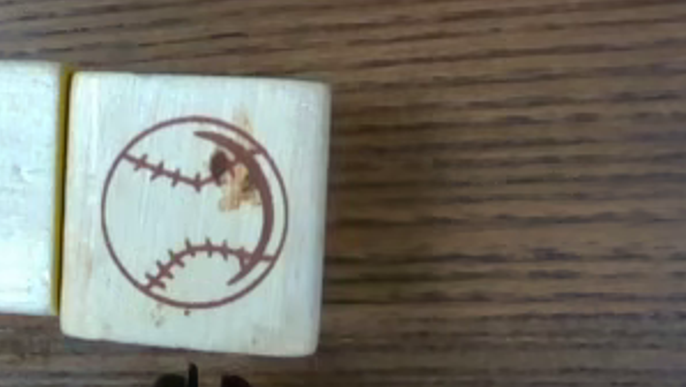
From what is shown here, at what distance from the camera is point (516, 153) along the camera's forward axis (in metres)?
0.114

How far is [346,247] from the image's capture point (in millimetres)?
113

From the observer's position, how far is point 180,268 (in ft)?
0.267

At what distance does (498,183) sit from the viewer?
114 mm

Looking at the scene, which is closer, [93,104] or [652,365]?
[93,104]

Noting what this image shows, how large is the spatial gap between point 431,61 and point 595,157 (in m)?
0.027

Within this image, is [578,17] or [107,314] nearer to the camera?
[107,314]

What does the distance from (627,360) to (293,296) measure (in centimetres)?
5.7

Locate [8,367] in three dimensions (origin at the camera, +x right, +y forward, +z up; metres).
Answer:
(-0.053, 0.112, -0.028)

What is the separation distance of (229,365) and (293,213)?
0.135ft

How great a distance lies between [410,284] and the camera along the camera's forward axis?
0.374 feet

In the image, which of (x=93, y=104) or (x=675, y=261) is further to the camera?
(x=675, y=261)

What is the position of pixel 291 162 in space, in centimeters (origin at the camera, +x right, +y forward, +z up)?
(-0.6, 8.2, 0.3)

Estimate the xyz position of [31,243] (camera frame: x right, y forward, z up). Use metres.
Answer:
(-0.035, 0.080, -0.006)

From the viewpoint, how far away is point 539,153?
0.114 meters

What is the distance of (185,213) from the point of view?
0.081 meters

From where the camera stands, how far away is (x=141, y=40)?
11.0cm

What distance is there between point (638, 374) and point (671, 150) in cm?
3.2

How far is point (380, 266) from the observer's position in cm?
11.4

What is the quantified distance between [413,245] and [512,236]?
1.4 centimetres

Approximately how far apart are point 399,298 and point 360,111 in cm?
2.8
